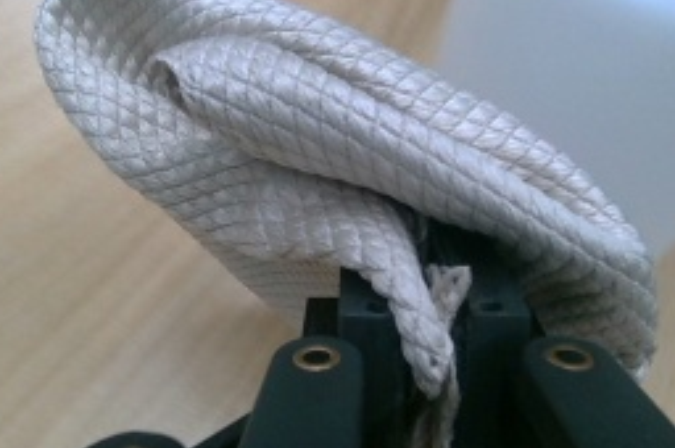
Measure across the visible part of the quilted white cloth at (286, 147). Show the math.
Actual span ≈ 12.3 cm
Edges: (45, 2), (644, 363)
Span in pixels = sqrt((644 - 45)^2 + (363 - 2)^2) = 699 px
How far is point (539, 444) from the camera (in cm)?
6.8
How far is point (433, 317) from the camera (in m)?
0.083
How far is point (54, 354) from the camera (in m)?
0.170
